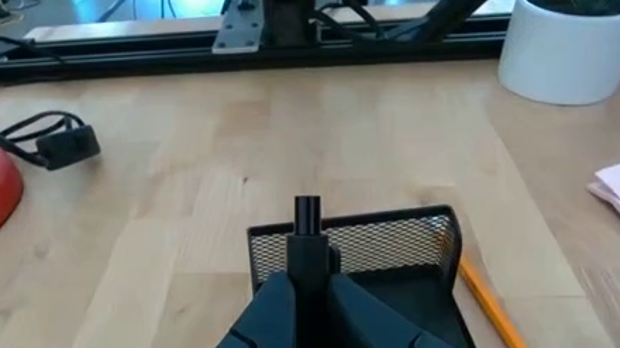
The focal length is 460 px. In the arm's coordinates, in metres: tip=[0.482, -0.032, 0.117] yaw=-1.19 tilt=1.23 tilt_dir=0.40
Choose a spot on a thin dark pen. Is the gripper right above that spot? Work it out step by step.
Thin dark pen: pixel (305, 217)
Spot straight below the gripper: (309, 290)
Error right in the image ≈ 0.001 m
Error up in the image ≈ 0.009 m
Image right, in the arm's axes = (cos(yaw), sin(yaw)) = (cos(-1.19), sin(-1.19)) = (0.372, -0.928)
Image up, in the arm's axes = (-sin(yaw), cos(yaw)) = (0.928, 0.372)
Move = error right × image right + error up × image up = 0.001 × (0.372, -0.928) + 0.009 × (0.928, 0.372) = (0.009, 0.002) m
Target = tip + move = (0.482, -0.032) + (0.009, 0.002) = (0.491, -0.030) m
Distance to move = √(0.009² + 0.002²) = 0.009 m
Lined up (within 0.02 m)? 0.009 < 0.02, so yes
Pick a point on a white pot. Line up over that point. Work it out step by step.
White pot: pixel (575, 37)
Spot straight below the gripper: (309, 290)
Error right in the image ≈ 0.226 m
Error up in the image ≈ 0.282 m
Image right, in the arm's axes = (cos(yaw), sin(yaw)) = (cos(-1.19), sin(-1.19)) = (0.372, -0.928)
Image up, in the arm's axes = (-sin(yaw), cos(yaw)) = (0.928, 0.372)
Move = error right × image right + error up × image up = 0.226 × (0.372, -0.928) + 0.282 × (0.928, 0.372) = (0.346, -0.105) m
Target = tip + move = (0.482, -0.032) + (0.346, -0.105) = (0.828, -0.137) m
Distance to move = √(0.346² + (-0.105)²) = 0.362 m
Lined up before moving (within 0.02 m)? 0.362 ≥ 0.02, so no
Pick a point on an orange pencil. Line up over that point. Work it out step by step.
Orange pencil: pixel (491, 309)
Spot straight below the gripper: (309, 290)
Error right in the image ≈ 0.100 m
Error up in the image ≈ 0.077 m, ignoring height (the point only appears below the landing spot because of the viewpoint)
Image right, in the arm's axes = (cos(yaw), sin(yaw)) = (cos(-1.19), sin(-1.19)) = (0.372, -0.928)
Image up, in the arm's axes = (-sin(yaw), cos(yaw)) = (0.928, 0.372)
Move = error right × image right + error up × image up = 0.100 × (0.372, -0.928) + 0.077 × (0.928, 0.372) = (0.109, -0.064) m
Target = tip + move = (0.482, -0.032) + (0.109, -0.064) = (0.591, -0.096) m
Distance to move = √(0.109² + (-0.064)²) = 0.126 m
Lined up before moving (within 0.02 m)? 0.126 ≥ 0.02, so no
